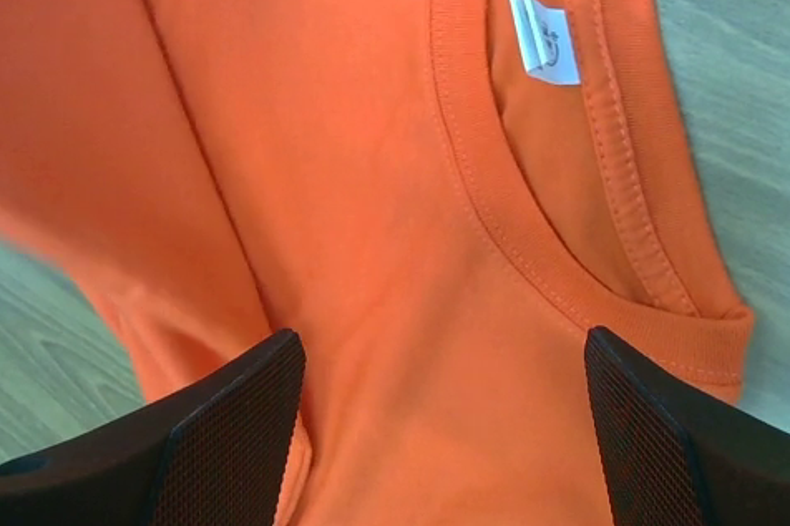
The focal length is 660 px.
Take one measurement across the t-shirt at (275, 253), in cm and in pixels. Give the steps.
Physical size ≈ 24.2 cm
Endpoints: (37, 253), (716, 253)
Size in pixels = 716 - 37 = 679 px
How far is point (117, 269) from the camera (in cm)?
25.1
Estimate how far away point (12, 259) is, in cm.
34.8
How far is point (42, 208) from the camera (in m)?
0.240
